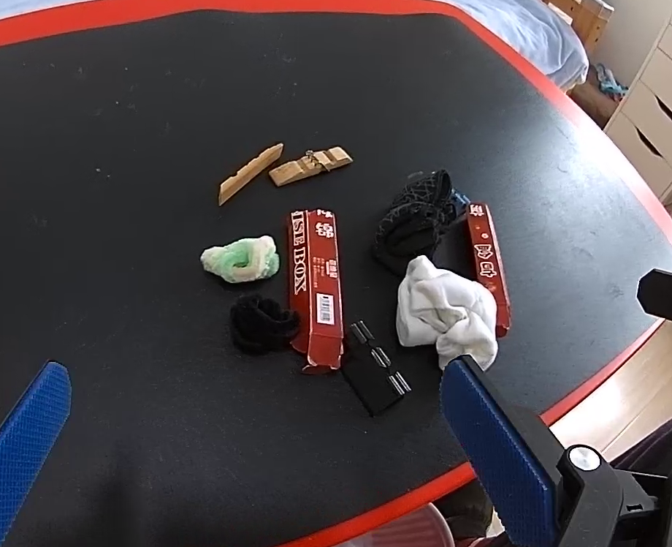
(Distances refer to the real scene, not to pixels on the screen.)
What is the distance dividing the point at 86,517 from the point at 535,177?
384 millimetres

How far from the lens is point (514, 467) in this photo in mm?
82

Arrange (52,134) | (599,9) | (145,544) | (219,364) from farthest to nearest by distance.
1. (599,9)
2. (52,134)
3. (219,364)
4. (145,544)

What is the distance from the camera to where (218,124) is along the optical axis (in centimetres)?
29.1

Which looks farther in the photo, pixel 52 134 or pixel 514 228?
pixel 514 228

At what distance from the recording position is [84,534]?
14.0 cm

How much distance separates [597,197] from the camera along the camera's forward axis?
0.364m

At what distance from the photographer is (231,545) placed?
157 mm

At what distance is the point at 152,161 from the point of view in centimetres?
25.7

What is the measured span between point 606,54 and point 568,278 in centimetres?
215.6

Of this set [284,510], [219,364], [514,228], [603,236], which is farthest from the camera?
[603,236]

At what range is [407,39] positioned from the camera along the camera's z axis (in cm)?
44.3

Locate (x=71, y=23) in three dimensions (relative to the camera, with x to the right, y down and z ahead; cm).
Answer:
(-25.2, -24.5, 33.4)

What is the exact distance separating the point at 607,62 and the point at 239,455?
2.376 m

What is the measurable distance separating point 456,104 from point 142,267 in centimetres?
31.1

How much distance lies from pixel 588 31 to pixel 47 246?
1.084 m

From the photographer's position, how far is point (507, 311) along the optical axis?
0.241 metres

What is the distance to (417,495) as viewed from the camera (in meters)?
0.188

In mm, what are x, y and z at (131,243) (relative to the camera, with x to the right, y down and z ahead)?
(-109, -15, 222)

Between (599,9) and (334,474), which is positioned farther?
(599,9)

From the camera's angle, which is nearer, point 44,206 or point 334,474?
point 334,474

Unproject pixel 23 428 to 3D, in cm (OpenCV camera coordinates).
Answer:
(-6.6, 3.6, 7.7)

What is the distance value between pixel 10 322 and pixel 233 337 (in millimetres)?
113
